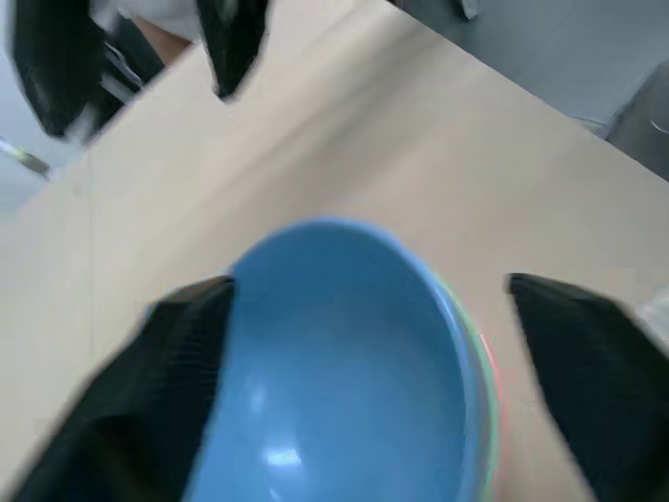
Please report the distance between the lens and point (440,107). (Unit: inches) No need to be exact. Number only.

10

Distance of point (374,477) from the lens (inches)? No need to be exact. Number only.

6

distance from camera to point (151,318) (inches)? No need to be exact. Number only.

3

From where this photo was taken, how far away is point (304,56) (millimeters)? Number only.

377

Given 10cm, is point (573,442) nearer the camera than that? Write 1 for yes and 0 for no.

1

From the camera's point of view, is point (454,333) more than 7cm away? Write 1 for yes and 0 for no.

1

